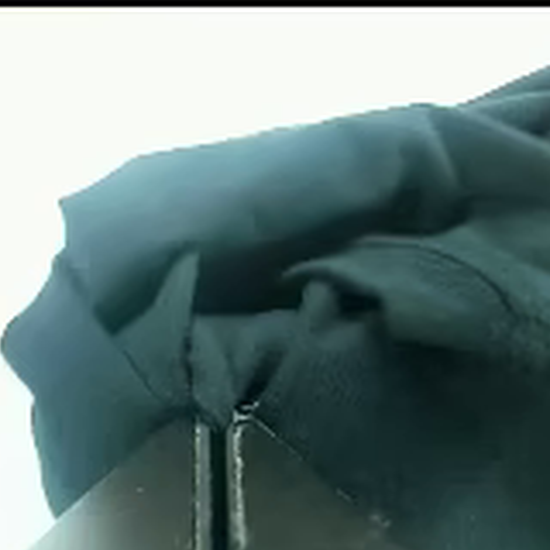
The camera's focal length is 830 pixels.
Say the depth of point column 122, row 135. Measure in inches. 26.1 in
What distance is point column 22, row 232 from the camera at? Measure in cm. 60.9 cm
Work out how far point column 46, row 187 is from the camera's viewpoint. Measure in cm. 62.9 cm
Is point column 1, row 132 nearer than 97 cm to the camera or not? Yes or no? Yes
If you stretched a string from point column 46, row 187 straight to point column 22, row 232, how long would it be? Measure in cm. 4.3 cm
